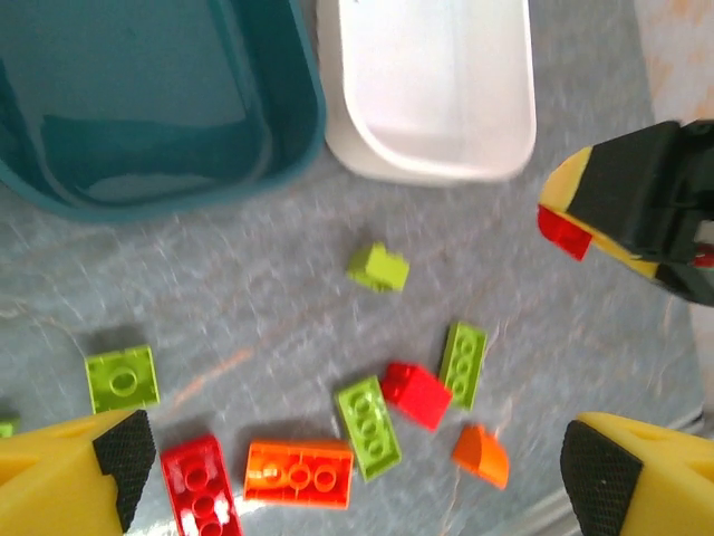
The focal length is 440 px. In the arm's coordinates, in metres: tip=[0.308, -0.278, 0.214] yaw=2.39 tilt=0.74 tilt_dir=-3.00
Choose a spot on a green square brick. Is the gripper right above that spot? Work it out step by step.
Green square brick: pixel (119, 376)
Going straight down, the gripper lands at: (197, 357)
Error right in the image ≈ -0.043 m
Error up in the image ≈ -0.006 m
Image right, in the arm's axes = (cos(yaw), sin(yaw)) = (cos(2.39), sin(2.39)) = (-0.731, 0.683)
Image up, in the arm's axes = (-sin(yaw), cos(yaw)) = (-0.683, -0.731)
Move = error right * image right + error up * image up = -0.043 * (-0.731, 0.683) + (-0.006) * (-0.683, -0.731) = (0.036, -0.025) m
Target = tip + move = (0.308, -0.278) + (0.036, -0.025) = (0.344, -0.303) m
Distance to move = sqrt(0.036^2 + (-0.025)^2) = 0.044 m
Lined up (within 0.02 m)? 0.044 >= 0.02, so no
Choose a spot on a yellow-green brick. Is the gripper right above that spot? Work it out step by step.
Yellow-green brick: pixel (464, 351)
Going straight down, the gripper lands at: (197, 357)
Error right in the image ≈ 0.205 m
Error up in the image ≈ -0.007 m
Image right, in the arm's axes = (cos(yaw), sin(yaw)) = (cos(2.39), sin(2.39)) = (-0.731, 0.683)
Image up, in the arm's axes = (-sin(yaw), cos(yaw)) = (-0.683, -0.731)
Move = error right * image right + error up * image up = 0.205 * (-0.731, 0.683) + (-0.007) * (-0.683, -0.731) = (-0.145, 0.145) m
Target = tip + move = (0.308, -0.278) + (-0.145, 0.145) = (0.163, -0.133) m
Distance to move = sqrt((-0.145)^2 + 0.145^2) = 0.205 m
Lined up (within 0.02 m)? 0.205 >= 0.02, so no
